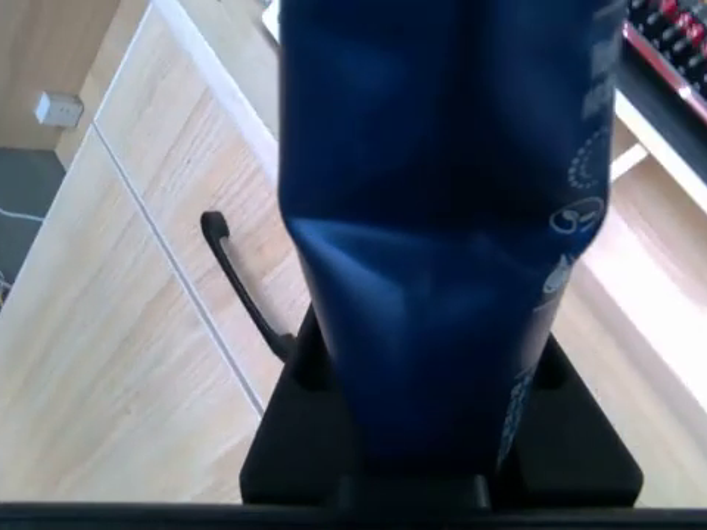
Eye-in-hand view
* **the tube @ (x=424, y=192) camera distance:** 0.049 m
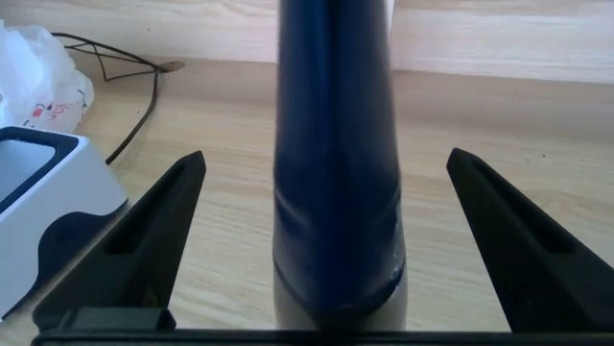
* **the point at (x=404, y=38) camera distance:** 0.387 m
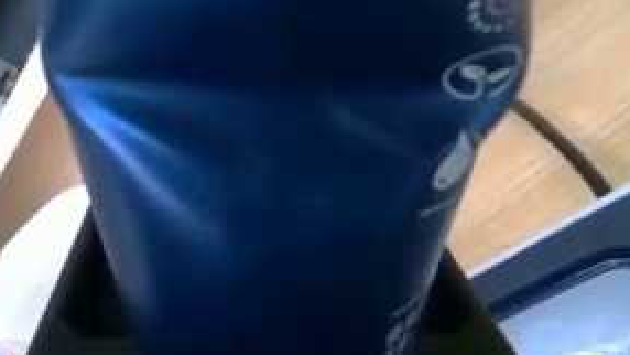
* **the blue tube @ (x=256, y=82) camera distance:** 0.049 m
